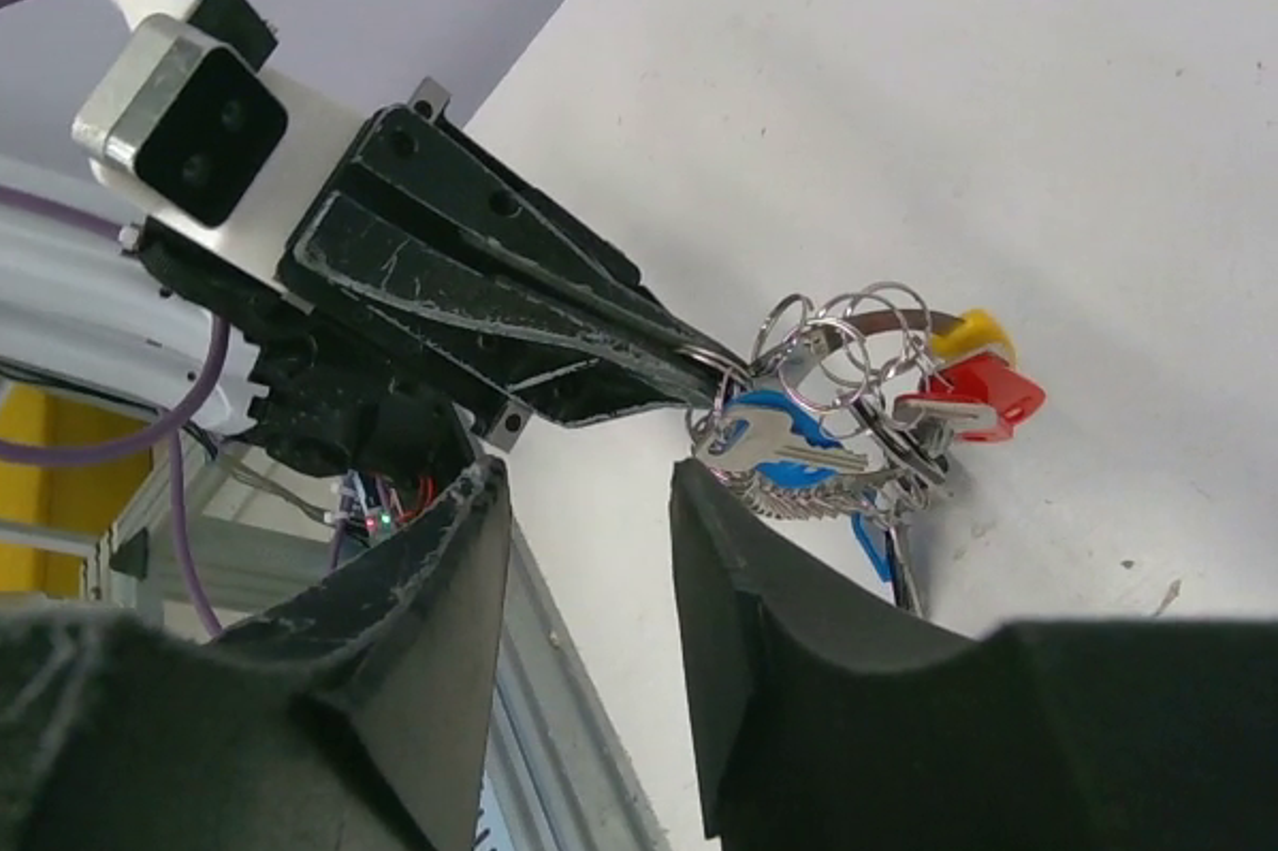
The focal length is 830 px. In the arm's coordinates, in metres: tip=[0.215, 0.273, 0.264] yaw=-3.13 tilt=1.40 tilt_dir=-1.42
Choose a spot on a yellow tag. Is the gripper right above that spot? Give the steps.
Yellow tag: at (976, 331)
Spot straight below the gripper: (1005, 645)
Error right in the picture ≈ 0.048 m, ignoring height (the point only appears left of the landing spot because of the viewpoint)
Error up in the picture ≈ 0.054 m
Picture right, in the arm's axes = (cos(yaw), sin(yaw)) = (cos(-3.13), sin(-3.13)) = (-1.000, -0.012)
Picture up, in the arm's axes = (-sin(yaw), cos(yaw)) = (0.012, -1.000)
Move = error right × picture right + error up × picture up = 0.048 × (-1.000, -0.012) + 0.054 × (0.012, -1.000) = (-0.047, -0.055) m
Target = tip + move = (0.215, 0.273) + (-0.047, -0.055) = (0.168, 0.218) m
Distance to move = √((-0.047)² + (-0.055)²) = 0.072 m
Lined up (within 0.02 m)? 0.072 ≥ 0.02, so no
